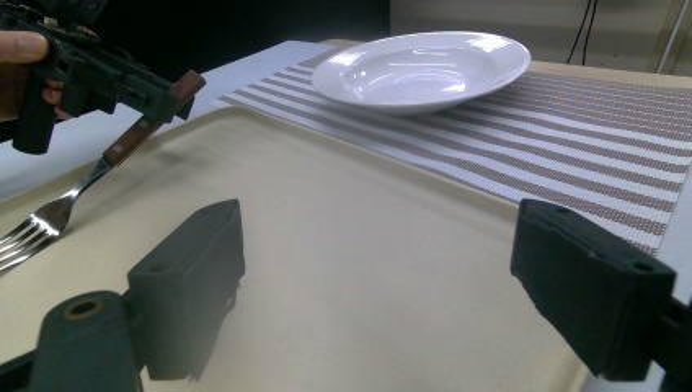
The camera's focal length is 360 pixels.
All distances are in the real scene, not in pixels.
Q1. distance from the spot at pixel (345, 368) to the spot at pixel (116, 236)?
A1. 7.6 in

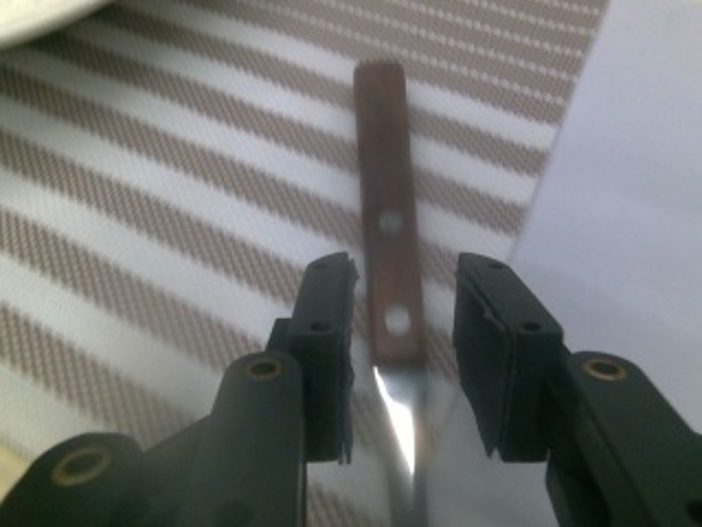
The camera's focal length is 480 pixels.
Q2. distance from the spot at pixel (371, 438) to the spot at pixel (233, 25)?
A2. 6.0 in

